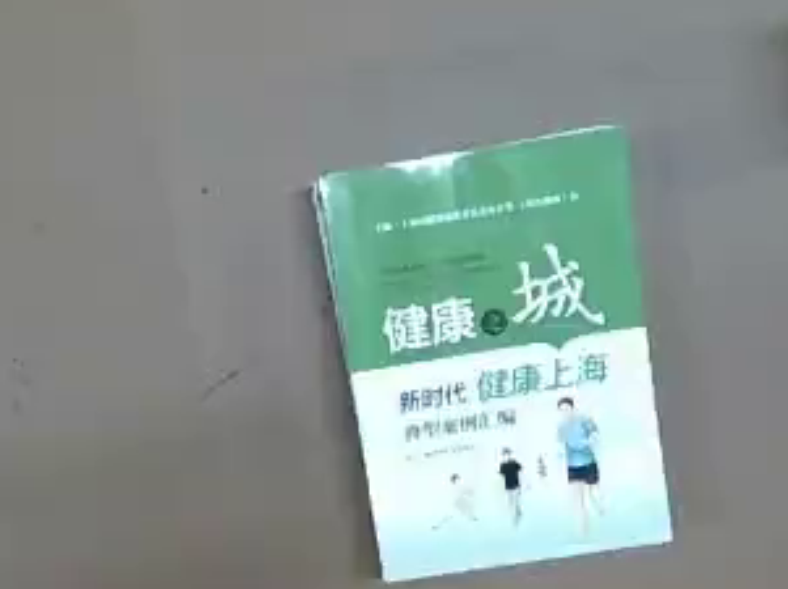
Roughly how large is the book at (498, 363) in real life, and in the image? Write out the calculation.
True size: about 23.9 cm
Edge pixels: (468, 152), (528, 561)
Size in pixels = sqrt((528 - 468)^2 + (561 - 152)^2) = 413 px
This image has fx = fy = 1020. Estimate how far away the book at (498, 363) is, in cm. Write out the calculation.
Depth = focal length * true size / size in pixels = 1020 * 23.9 / 413 = 59.0 cm
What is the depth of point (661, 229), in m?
0.614
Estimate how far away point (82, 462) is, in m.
0.631
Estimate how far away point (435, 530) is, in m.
0.601
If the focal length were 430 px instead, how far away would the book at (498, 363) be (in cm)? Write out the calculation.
Depth = focal length * true size / size in pixels = 430 * 23.9 / 413 = 24.9 cm
